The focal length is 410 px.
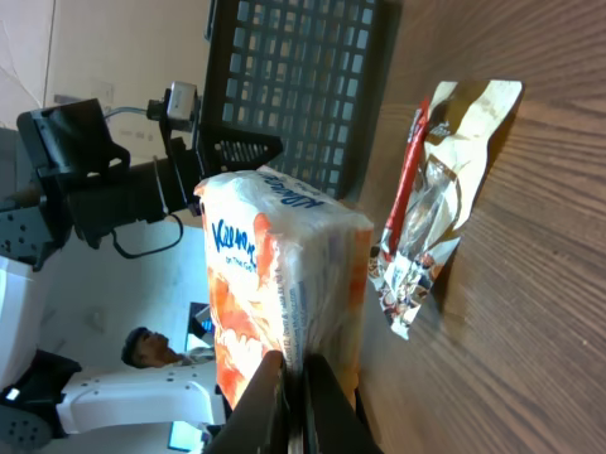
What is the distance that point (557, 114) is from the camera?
9.67 inches

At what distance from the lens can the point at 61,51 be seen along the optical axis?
104.1 cm

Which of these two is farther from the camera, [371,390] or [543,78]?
[371,390]

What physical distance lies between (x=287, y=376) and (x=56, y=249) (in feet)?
1.390

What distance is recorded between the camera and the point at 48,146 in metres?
0.367

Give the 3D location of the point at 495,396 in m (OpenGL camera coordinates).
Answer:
(0.120, -0.106, -0.255)

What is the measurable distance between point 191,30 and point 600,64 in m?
1.024

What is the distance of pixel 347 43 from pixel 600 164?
495 millimetres

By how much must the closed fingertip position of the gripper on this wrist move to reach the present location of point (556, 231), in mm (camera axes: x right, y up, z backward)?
(144, 32, -135)

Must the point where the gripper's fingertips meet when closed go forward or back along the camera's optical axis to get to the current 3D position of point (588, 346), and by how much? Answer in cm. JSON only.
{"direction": "forward", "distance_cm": 9.9}

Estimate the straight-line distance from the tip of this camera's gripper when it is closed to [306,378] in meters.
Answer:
0.016

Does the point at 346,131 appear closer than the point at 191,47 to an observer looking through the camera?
Yes

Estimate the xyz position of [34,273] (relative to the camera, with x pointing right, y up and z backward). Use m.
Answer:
(-0.278, -0.048, -0.419)

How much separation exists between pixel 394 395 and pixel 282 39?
51.1 cm

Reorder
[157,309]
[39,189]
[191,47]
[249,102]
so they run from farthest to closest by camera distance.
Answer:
[157,309], [191,47], [249,102], [39,189]

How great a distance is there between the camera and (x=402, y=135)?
0.535 metres

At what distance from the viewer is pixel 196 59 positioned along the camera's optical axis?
1051mm

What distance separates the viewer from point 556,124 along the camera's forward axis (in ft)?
0.804

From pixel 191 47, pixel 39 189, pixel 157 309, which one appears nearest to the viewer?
pixel 39 189

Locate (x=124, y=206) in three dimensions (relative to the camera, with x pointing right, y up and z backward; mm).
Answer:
(-173, 20, -394)

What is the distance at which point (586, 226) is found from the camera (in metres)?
0.209

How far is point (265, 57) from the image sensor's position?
0.616 m

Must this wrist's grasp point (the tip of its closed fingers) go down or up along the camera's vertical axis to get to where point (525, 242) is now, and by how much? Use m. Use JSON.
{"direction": "up", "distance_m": 0.024}

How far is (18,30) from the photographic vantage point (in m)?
1.032

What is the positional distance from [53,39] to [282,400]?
1265 mm

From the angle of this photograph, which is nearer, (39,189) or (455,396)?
(455,396)

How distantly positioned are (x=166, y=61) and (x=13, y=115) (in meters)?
0.430
